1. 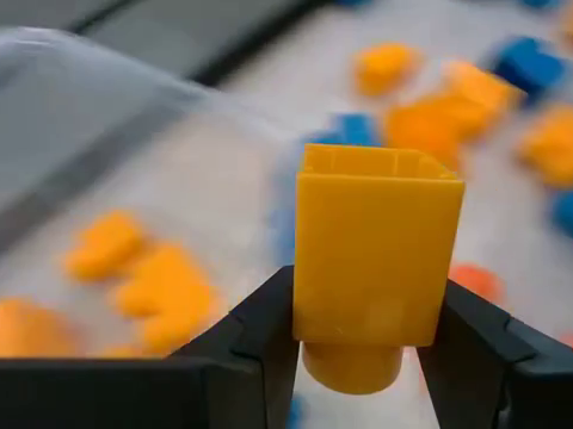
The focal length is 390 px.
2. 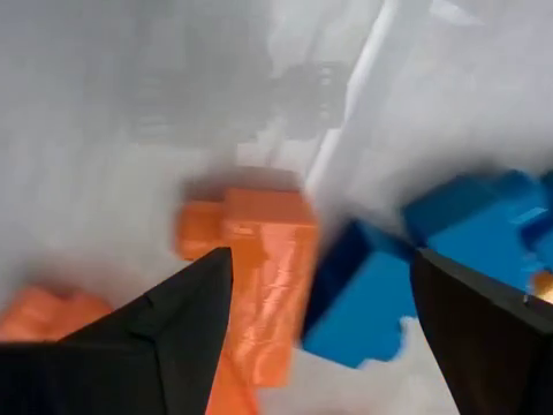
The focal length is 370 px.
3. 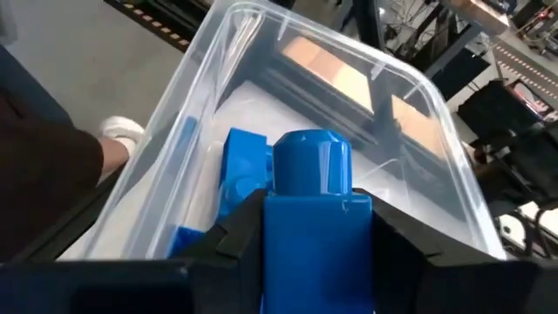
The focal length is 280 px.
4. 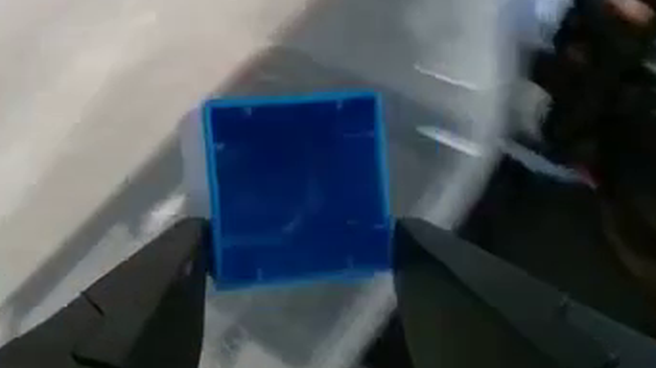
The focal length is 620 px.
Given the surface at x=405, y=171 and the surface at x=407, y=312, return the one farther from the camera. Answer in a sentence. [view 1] The surface at x=405, y=171, it's more distant.
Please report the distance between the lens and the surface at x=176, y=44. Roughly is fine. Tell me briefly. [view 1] Depth: 0.41 metres.
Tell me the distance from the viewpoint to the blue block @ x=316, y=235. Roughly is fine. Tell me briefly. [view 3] About 0.08 metres from the camera.
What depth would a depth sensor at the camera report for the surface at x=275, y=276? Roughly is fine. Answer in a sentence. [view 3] I'd estimate 0.08 metres.
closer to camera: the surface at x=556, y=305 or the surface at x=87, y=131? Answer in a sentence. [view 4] That's the surface at x=556, y=305.
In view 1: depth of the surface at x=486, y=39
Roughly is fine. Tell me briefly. 0.42 metres, roughly.
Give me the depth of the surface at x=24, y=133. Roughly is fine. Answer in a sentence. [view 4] I'd say 0.25 metres.
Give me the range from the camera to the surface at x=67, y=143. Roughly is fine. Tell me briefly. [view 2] Approximately 0.16 metres.
